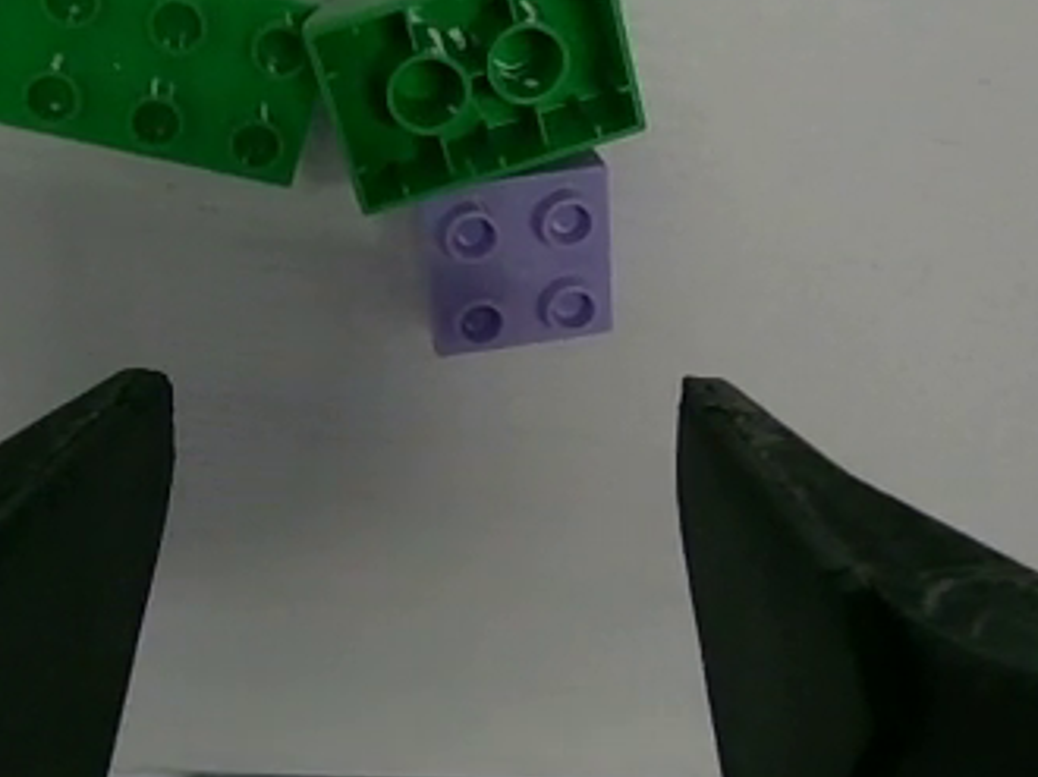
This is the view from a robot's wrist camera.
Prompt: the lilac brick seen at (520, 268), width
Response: about 3.0 centimeters

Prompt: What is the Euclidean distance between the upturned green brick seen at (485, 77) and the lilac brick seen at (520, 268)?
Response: about 3.3 centimeters

